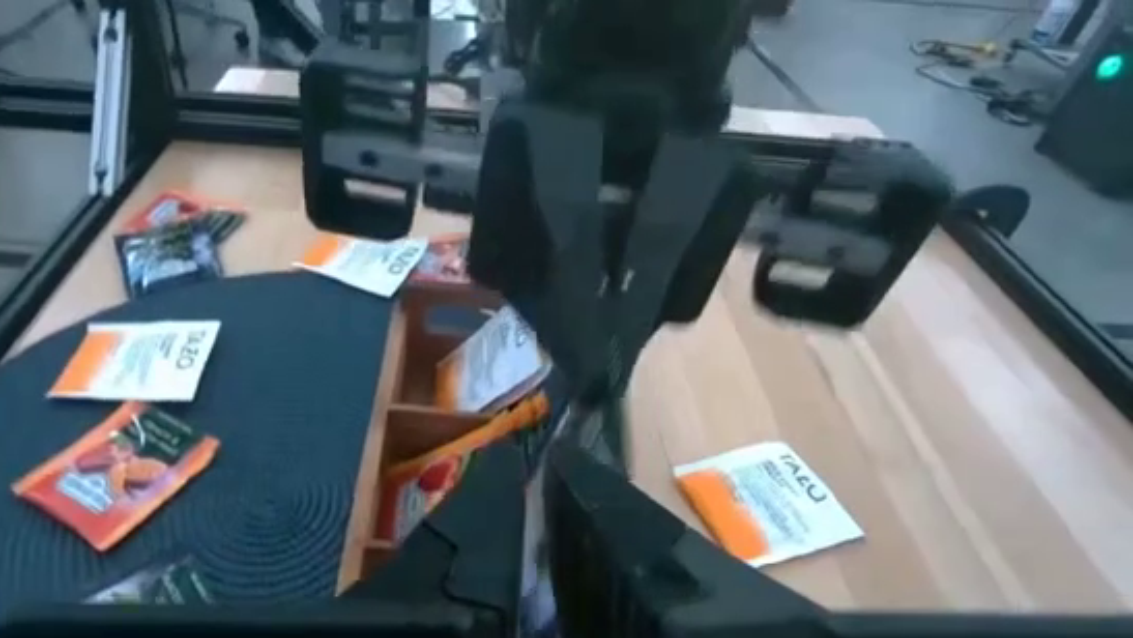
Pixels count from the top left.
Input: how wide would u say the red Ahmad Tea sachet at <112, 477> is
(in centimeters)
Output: 7.3 cm
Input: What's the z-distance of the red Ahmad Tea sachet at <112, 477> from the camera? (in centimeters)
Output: 33.4 cm
